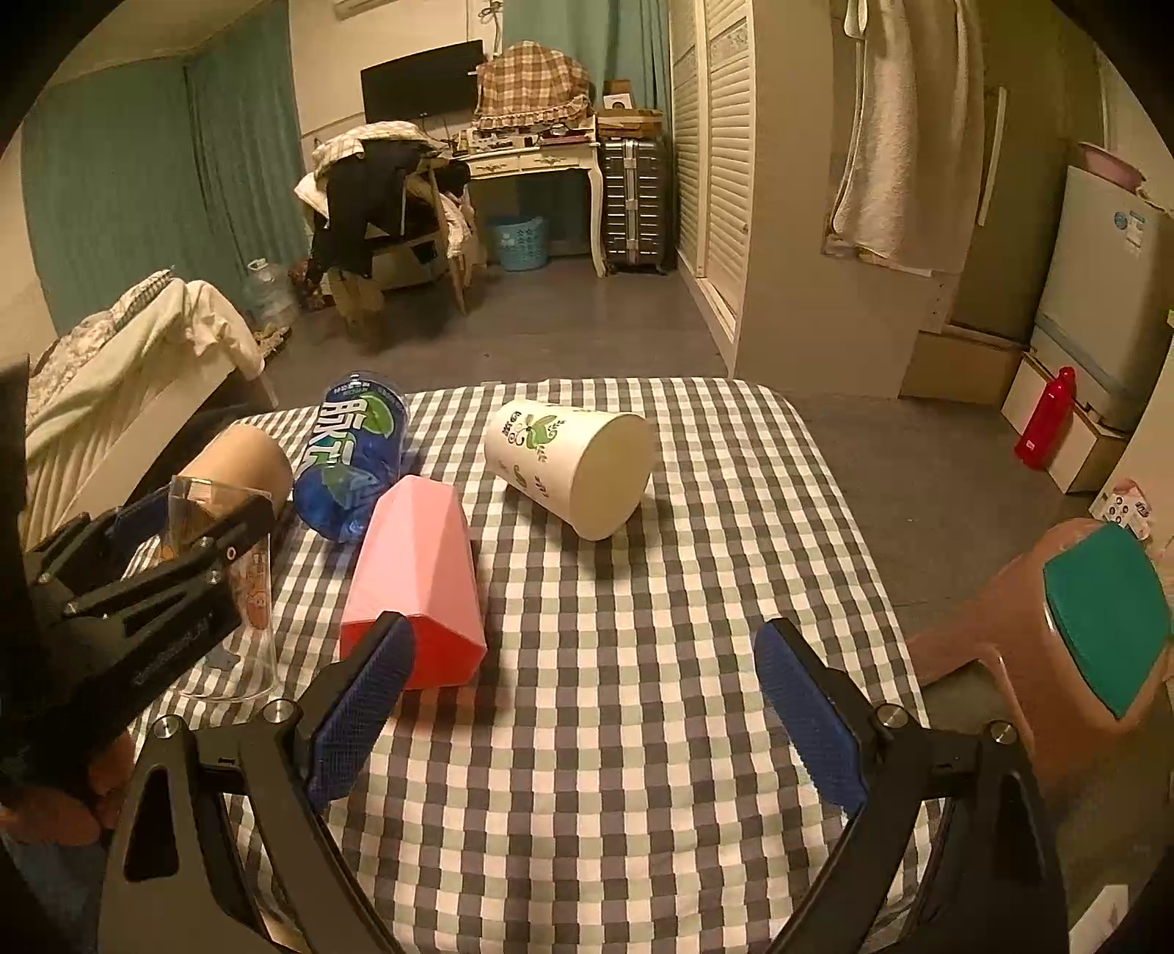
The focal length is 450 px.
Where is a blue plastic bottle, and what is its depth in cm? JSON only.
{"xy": [348, 465], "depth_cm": 22.4}
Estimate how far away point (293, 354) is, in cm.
181.6
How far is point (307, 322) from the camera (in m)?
2.126
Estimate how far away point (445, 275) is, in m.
2.306
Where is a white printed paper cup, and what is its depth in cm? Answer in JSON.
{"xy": [580, 461], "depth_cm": 21.7}
